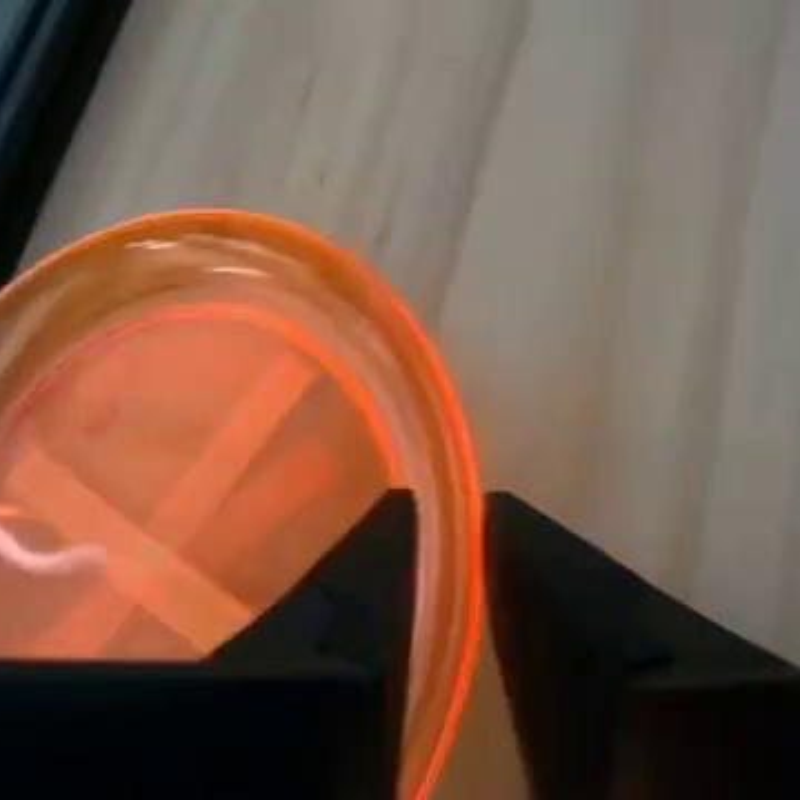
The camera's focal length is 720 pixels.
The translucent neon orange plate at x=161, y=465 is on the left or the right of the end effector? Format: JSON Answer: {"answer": "left"}
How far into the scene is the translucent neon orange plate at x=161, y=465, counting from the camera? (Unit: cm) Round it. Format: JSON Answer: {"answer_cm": 15}
